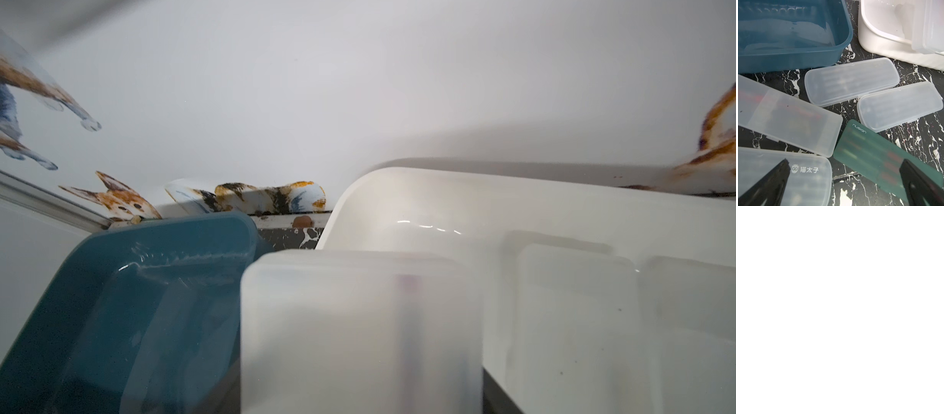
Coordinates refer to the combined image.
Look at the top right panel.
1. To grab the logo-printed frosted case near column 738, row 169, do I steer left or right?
Left!
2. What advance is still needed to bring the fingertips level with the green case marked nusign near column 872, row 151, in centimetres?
7.7cm or so.
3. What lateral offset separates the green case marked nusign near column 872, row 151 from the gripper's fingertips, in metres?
0.045m to the right or so.
